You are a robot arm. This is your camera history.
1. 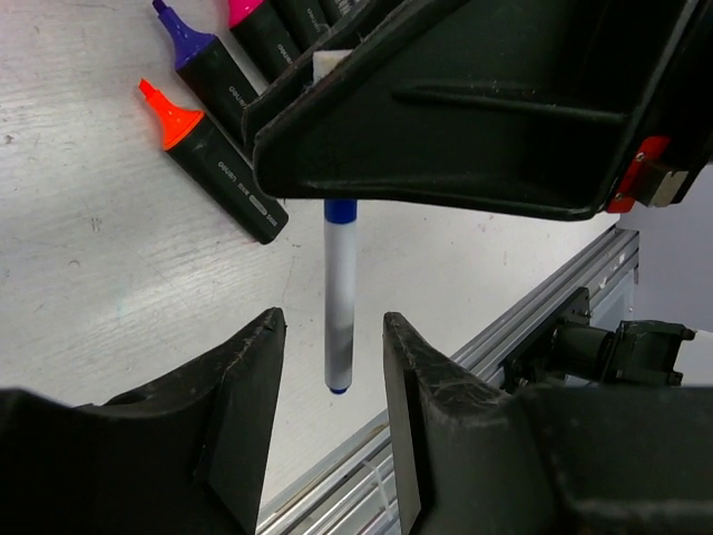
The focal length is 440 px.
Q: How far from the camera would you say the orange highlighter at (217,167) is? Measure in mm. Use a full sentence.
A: From the lens, the orange highlighter at (217,167) is about 217mm away.
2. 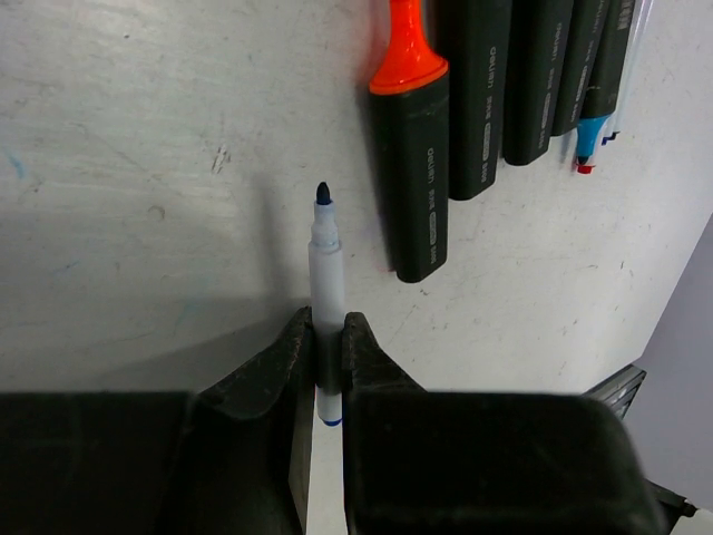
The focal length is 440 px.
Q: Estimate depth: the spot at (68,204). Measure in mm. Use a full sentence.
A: The estimated depth of the spot at (68,204) from the camera is 92mm.
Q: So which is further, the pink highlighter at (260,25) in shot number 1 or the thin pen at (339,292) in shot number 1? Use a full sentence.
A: Of the pink highlighter at (260,25) in shot number 1 and the thin pen at (339,292) in shot number 1, the one sitting further away is the pink highlighter.
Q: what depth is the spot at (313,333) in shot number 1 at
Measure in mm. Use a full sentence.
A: The spot at (313,333) in shot number 1 lies at roughly 292mm from the camera.
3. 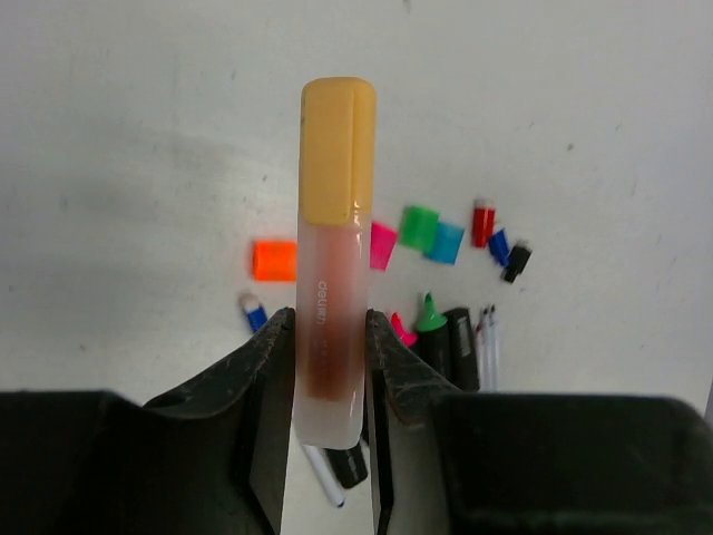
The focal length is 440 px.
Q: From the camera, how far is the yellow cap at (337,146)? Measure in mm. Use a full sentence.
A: Measured from the camera, the yellow cap at (337,146) is 129mm away.
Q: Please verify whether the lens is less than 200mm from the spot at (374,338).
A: Yes.
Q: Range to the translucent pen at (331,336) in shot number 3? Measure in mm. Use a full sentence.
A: From the look of it, the translucent pen at (331,336) in shot number 3 is 136mm from the camera.
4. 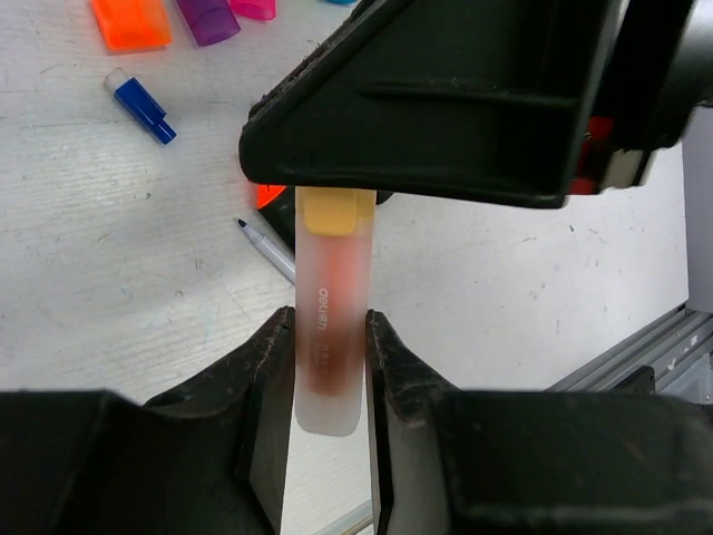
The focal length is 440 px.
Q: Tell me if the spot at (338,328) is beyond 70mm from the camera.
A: Yes.
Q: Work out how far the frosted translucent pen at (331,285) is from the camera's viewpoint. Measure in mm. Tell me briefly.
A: The frosted translucent pen at (331,285) sits 134mm from the camera.
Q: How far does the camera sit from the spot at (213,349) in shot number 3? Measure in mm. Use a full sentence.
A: The z-distance from the camera to the spot at (213,349) in shot number 3 is 283mm.
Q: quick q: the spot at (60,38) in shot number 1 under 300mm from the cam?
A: Yes.
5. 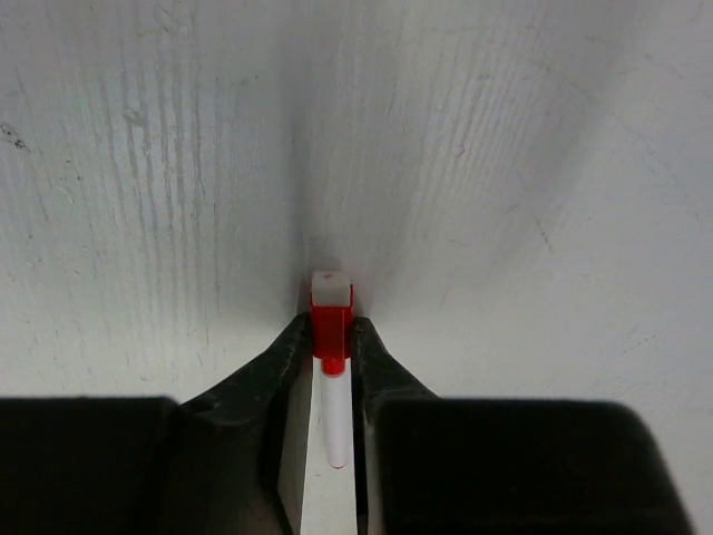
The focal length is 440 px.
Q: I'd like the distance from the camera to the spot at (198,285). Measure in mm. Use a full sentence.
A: The range from the camera to the spot at (198,285) is 136mm.
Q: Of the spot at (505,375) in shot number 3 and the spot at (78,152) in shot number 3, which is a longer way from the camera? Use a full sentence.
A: Of the pair the spot at (505,375) in shot number 3 and the spot at (78,152) in shot number 3, the one farther out is the spot at (505,375) in shot number 3.
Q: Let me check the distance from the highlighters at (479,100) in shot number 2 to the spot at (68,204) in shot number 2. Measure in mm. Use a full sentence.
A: The distance separating the highlighters at (479,100) in shot number 2 and the spot at (68,204) in shot number 2 is roughly 123mm.
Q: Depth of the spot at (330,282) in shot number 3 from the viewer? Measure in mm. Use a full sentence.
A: The camera's distance to the spot at (330,282) in shot number 3 comes out to 135mm.
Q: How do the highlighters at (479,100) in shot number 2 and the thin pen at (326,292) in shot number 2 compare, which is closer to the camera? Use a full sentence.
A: Between the highlighters at (479,100) in shot number 2 and the thin pen at (326,292) in shot number 2, the one that comes first in depth is the thin pen.
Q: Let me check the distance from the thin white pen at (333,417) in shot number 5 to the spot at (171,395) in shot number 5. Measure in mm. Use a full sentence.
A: The thin white pen at (333,417) in shot number 5 and the spot at (171,395) in shot number 5 sit about 111mm from each other.
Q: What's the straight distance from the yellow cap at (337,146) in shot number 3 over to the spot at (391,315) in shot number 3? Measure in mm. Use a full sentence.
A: The Euclidean distance from the yellow cap at (337,146) in shot number 3 to the spot at (391,315) in shot number 3 measures 227mm.
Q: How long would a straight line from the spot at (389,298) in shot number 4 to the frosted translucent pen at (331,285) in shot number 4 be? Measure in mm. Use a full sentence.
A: A straight line from the spot at (389,298) in shot number 4 to the frosted translucent pen at (331,285) in shot number 4 would be 197mm long.
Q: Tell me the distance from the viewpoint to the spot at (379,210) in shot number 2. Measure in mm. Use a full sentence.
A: Seen from the camera, the spot at (379,210) in shot number 2 lies at a depth of 154mm.
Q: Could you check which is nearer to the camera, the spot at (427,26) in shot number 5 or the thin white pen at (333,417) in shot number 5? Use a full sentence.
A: Comparing the spot at (427,26) in shot number 5 with the thin white pen at (333,417) in shot number 5, the nearer to the camera is the spot at (427,26) in shot number 5.
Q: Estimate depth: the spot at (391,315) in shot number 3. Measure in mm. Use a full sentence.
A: The estimated depth of the spot at (391,315) in shot number 3 from the camera is 341mm.
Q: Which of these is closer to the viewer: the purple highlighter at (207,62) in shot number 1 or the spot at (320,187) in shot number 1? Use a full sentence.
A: Of the purple highlighter at (207,62) in shot number 1 and the spot at (320,187) in shot number 1, nearest the camera position is the spot at (320,187) in shot number 1.
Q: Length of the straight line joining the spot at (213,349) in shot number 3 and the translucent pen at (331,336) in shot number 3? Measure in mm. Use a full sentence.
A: From the spot at (213,349) in shot number 3 to the translucent pen at (331,336) in shot number 3 it is 171mm.
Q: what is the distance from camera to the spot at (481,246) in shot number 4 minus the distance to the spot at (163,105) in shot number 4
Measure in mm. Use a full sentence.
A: The additional distance from the camera to the spot at (481,246) in shot number 4, beyond the spot at (163,105) in shot number 4, is 143mm.
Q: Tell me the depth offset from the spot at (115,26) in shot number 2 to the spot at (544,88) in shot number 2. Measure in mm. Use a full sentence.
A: Subtracting the depth of the spot at (115,26) in shot number 2 from that of the spot at (544,88) in shot number 2 gives 81mm.
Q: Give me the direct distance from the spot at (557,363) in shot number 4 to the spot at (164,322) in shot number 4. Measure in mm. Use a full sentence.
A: The direct distance between the spot at (557,363) in shot number 4 and the spot at (164,322) in shot number 4 works out to 387mm.
